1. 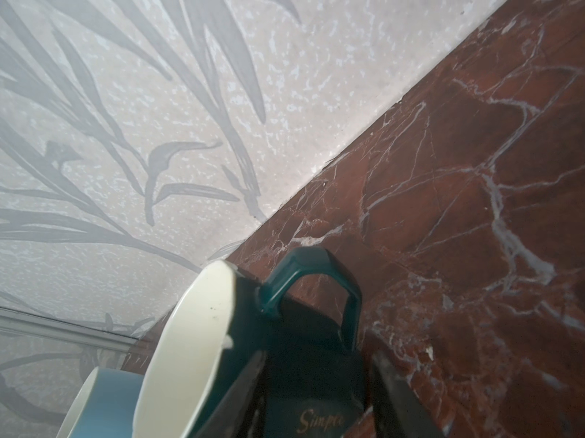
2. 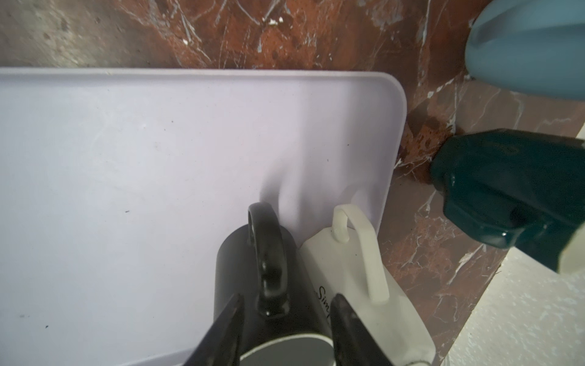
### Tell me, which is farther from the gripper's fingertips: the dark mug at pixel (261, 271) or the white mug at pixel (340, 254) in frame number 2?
The white mug.

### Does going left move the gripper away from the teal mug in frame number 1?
No.

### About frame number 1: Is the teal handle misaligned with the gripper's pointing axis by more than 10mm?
Yes.

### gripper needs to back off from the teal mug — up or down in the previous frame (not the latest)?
Down.

